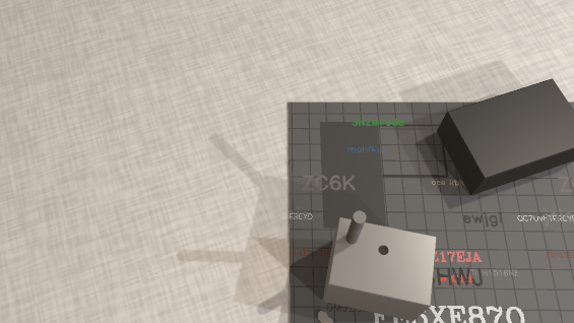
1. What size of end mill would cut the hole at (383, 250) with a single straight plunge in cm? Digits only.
0.7
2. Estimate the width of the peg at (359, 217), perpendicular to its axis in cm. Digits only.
0.8
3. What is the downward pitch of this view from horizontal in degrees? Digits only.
66
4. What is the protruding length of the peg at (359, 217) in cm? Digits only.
4.2
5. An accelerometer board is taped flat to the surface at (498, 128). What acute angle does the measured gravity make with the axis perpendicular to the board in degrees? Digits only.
0
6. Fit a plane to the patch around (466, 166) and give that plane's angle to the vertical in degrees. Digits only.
0
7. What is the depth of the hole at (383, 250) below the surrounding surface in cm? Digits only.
0.9
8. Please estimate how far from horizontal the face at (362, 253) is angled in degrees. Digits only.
0
